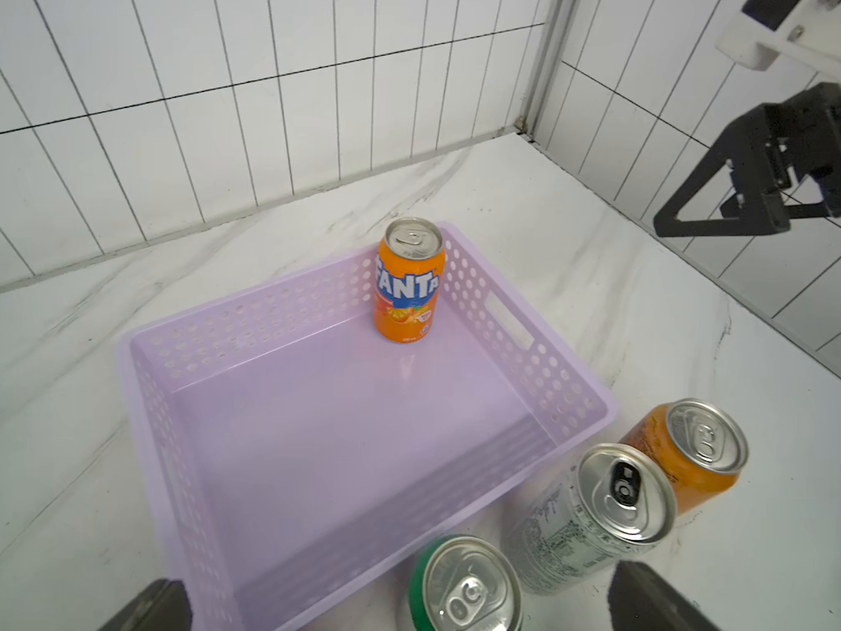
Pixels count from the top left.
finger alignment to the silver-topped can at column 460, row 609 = 5 cm right / 12 cm down.
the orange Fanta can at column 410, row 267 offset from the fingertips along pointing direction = 30 cm.
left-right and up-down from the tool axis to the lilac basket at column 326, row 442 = 4 cm left / 15 cm down.
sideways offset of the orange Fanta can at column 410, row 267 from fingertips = 3 cm right.
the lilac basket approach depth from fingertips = 25 cm.
